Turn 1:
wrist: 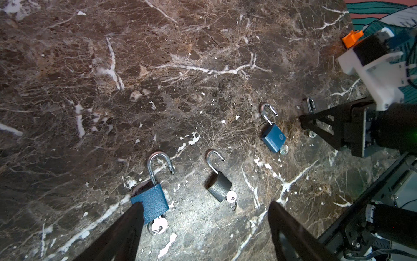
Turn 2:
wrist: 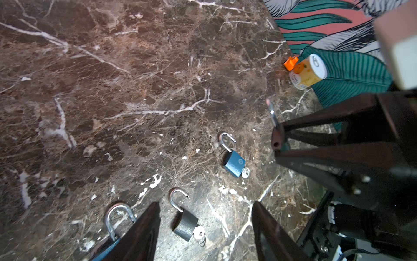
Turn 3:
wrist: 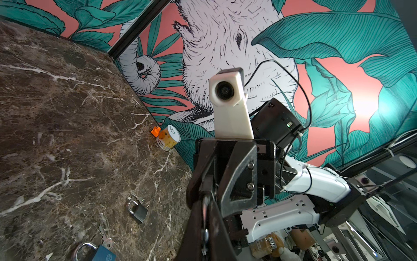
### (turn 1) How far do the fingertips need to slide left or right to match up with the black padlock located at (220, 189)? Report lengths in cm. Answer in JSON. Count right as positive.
{"right_cm": 2.5}

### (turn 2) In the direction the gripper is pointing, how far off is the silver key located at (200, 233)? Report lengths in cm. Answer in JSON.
{"result_cm": 7.3}

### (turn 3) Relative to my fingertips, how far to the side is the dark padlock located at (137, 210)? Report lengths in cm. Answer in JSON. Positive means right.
{"right_cm": -15.0}

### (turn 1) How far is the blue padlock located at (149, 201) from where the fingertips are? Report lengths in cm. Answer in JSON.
{"result_cm": 11.5}

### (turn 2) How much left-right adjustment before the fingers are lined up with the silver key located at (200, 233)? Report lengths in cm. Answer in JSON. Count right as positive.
{"right_cm": -0.5}

